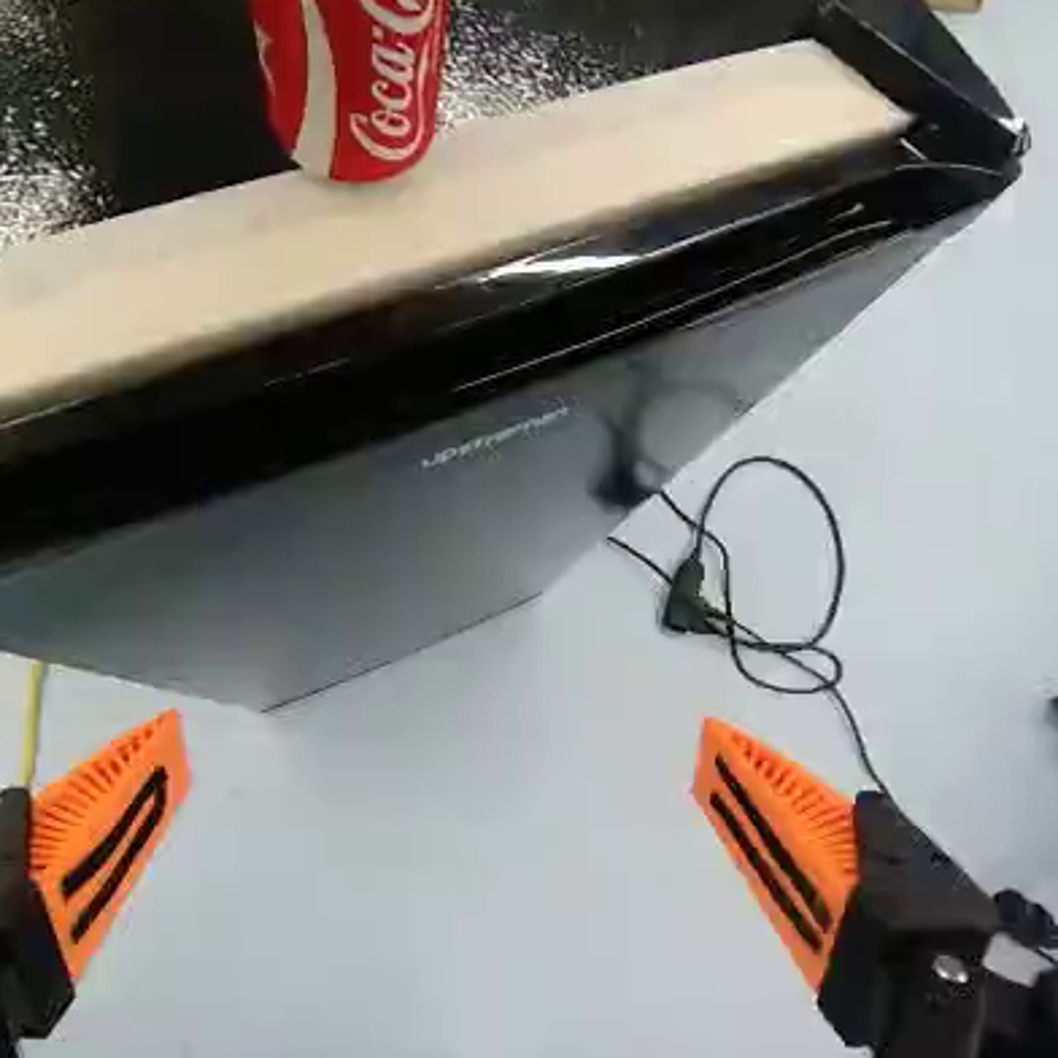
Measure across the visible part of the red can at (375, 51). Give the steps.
Actual size ≈ 5.4 cm
Endpoints: (257, 51), (443, 51)
Size in the image = 443 - 257 = 186 px
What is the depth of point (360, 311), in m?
0.222
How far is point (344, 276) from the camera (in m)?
0.215
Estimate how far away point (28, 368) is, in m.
0.205
